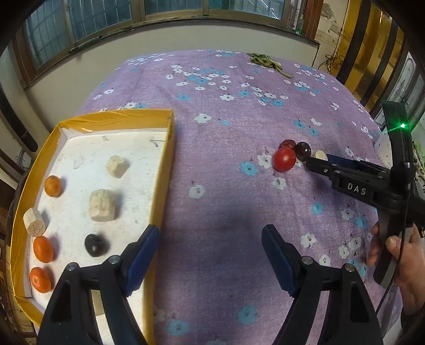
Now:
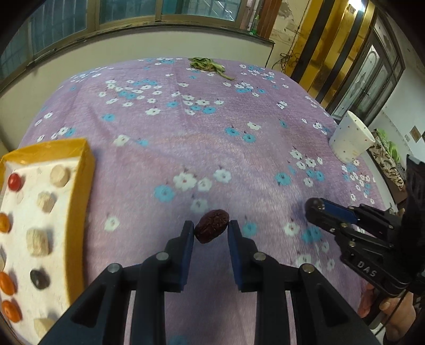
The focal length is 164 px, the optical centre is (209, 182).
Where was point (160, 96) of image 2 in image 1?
[230, 84]
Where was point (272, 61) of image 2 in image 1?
[318, 62]
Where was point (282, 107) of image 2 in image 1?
[335, 108]
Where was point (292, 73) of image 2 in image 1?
[337, 75]
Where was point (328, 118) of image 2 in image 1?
[373, 123]
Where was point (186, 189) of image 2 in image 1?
[267, 168]
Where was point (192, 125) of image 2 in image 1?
[267, 114]
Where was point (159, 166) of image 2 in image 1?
[242, 145]
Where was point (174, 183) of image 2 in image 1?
[257, 161]
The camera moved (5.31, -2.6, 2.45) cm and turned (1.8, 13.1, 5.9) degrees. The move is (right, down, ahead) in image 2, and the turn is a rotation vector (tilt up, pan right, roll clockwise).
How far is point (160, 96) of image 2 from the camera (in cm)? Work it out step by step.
Match in image 1: (230, 84)
Lens distortion: too large to triangulate
Depth by eye ≈ 28.8 cm
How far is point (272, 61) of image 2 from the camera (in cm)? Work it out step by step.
Match in image 1: (318, 62)
Lens distortion: too large to triangulate
Depth by eye ≈ 104.9 cm
